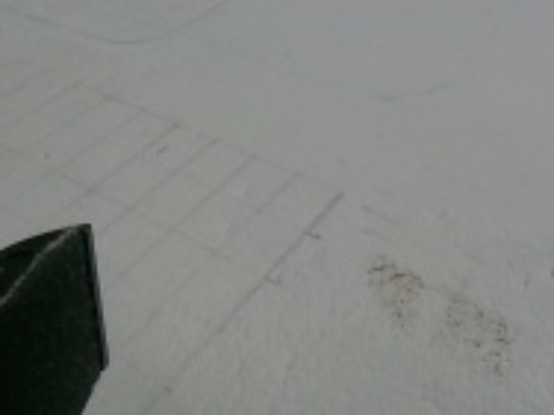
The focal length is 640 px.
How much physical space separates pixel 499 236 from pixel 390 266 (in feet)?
0.132

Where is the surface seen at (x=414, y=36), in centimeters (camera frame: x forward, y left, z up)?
(31.4, -6.8, 8.4)

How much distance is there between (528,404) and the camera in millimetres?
166

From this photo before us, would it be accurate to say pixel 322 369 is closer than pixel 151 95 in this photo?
Yes

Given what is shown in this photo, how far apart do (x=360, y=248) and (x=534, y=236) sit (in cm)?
5.9

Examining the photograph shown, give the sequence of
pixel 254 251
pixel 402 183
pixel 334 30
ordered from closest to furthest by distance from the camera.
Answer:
pixel 254 251
pixel 402 183
pixel 334 30

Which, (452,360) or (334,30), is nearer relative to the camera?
(452,360)

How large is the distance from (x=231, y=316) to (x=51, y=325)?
10.9 cm

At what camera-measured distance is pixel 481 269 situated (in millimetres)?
201

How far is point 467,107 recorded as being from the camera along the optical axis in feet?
0.882

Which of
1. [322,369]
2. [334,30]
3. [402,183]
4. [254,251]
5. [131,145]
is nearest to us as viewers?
[322,369]

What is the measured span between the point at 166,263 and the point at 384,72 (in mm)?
142

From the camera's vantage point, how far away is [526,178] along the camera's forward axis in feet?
0.766

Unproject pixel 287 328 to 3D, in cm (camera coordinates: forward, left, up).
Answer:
(18.8, -0.3, -3.6)

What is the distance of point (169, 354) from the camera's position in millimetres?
183

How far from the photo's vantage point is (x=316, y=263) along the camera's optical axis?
0.206 m

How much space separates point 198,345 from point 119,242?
5.2cm

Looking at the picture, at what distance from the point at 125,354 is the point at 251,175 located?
85mm

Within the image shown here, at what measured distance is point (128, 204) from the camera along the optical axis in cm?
23.0

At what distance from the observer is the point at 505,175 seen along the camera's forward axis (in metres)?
0.235

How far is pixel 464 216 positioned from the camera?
220 millimetres

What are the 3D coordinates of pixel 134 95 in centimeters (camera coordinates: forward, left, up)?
(28.3, 6.1, 4.8)

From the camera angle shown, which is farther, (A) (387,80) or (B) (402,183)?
(A) (387,80)
